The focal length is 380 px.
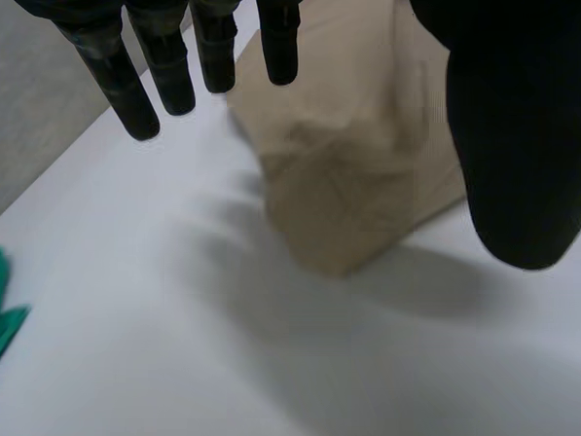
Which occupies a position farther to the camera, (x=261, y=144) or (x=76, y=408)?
(x=261, y=144)

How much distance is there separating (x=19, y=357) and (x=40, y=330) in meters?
0.018

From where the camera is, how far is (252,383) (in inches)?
5.81

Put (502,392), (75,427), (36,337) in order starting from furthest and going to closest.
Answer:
(36,337) → (75,427) → (502,392)

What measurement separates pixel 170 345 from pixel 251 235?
67mm

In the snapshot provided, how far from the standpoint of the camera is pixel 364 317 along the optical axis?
146 millimetres

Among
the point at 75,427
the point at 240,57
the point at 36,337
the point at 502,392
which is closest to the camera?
the point at 502,392

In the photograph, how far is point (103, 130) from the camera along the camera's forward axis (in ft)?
1.603

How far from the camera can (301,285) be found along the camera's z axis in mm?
168

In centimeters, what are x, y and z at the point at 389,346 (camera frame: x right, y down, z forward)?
(3.5, 4.6, 13.5)

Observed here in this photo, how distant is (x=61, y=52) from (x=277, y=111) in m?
0.422

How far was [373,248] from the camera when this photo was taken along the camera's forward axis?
0.162 m

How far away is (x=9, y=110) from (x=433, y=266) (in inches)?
22.31

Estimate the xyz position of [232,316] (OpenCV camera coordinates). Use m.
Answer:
(-0.027, 0.045, 0.173)

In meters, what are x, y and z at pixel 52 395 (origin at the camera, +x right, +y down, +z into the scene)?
(-0.126, 0.094, 0.200)

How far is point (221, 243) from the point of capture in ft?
0.689

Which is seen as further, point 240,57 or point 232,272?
point 240,57

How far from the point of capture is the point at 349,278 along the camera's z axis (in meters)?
0.159

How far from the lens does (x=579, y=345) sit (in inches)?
4.53

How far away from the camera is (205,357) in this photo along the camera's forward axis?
16.5 cm

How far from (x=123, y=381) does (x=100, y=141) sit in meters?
0.363

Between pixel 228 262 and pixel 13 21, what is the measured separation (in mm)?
501

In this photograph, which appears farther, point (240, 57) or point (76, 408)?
point (240, 57)
